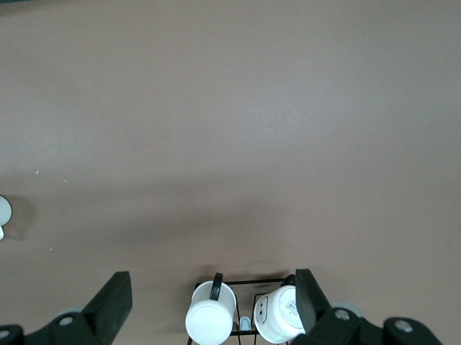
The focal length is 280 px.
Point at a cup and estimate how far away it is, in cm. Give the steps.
Position in the image: (212, 309)
Edges: (190, 305), (233, 313)
Apparent span = √((233 − 190)² + (313 − 305)²) = 44 px
Actual span ≈ 8.2 cm
Depth = focal length × actual span / apparent span = 280 × 8.2 / 44 = 52.2 cm
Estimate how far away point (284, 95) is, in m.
0.595
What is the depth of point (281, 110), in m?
0.599
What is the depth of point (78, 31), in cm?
59.4
